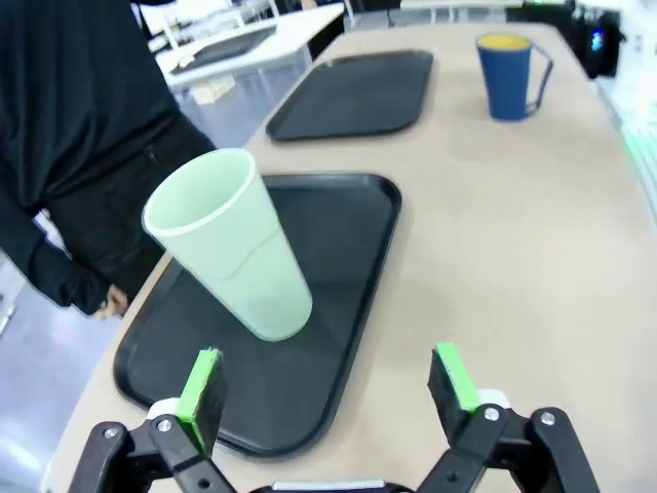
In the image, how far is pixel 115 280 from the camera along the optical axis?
56.3 cm

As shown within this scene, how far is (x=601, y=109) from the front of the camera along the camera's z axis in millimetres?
433

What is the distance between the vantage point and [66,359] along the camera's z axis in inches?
64.33

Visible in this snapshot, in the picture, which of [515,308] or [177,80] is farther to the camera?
[177,80]

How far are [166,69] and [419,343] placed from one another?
1.543 m

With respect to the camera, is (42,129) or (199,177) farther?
(42,129)

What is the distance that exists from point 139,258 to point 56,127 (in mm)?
254

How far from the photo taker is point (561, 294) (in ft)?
0.928

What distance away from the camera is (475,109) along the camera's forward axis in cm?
50.4

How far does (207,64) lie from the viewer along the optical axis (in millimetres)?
1183

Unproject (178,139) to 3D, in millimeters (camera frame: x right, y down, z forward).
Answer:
(-258, -196, 585)

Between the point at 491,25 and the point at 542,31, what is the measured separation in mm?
139

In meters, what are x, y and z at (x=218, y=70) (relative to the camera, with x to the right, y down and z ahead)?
(-0.371, -0.616, 1.114)

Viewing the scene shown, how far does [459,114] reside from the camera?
0.503 metres

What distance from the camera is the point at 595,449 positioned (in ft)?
0.632

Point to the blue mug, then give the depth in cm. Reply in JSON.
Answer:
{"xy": [508, 75], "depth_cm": 40.6}

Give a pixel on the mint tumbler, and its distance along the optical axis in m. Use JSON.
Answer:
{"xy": [231, 248], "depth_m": 0.234}

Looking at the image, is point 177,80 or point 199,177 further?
point 177,80

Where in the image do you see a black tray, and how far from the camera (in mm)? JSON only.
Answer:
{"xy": [354, 258], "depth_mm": 374}

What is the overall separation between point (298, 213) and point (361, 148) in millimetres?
142
